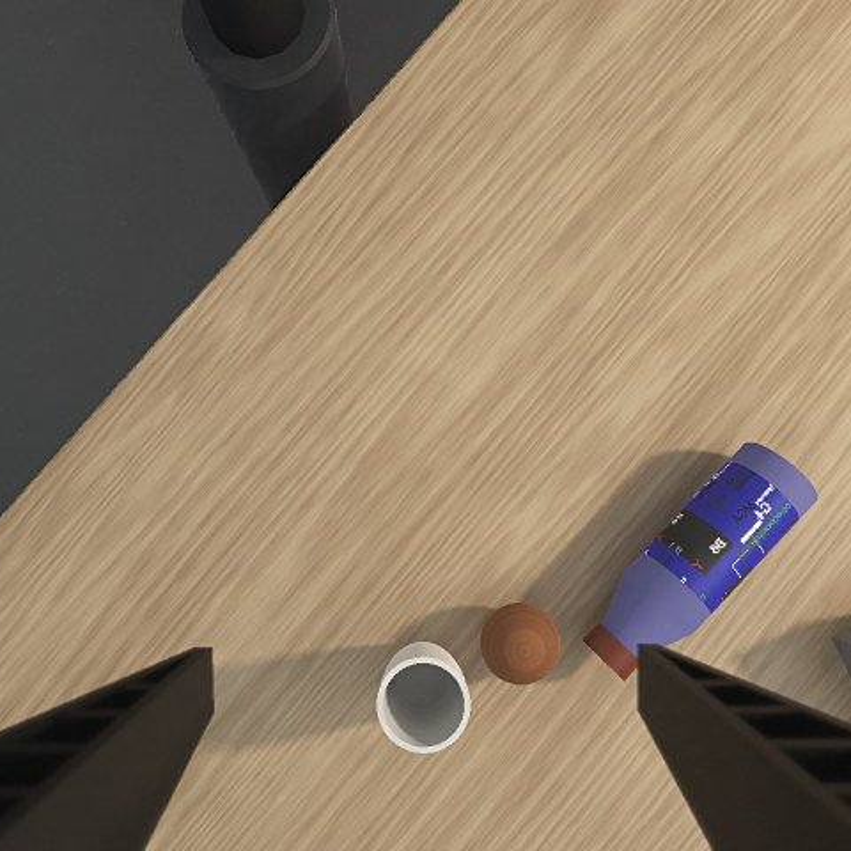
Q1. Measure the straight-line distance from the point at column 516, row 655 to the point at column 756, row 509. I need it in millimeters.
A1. 144 millimeters

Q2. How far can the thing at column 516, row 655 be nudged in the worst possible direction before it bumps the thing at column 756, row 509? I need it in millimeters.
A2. 12 millimeters

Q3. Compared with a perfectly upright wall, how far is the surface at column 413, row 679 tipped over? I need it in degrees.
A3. 90 deg

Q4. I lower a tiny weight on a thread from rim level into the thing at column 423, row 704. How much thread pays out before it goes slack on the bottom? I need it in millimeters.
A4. 63 millimeters

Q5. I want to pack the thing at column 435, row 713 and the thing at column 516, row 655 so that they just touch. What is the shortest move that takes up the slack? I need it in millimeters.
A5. 14 millimeters

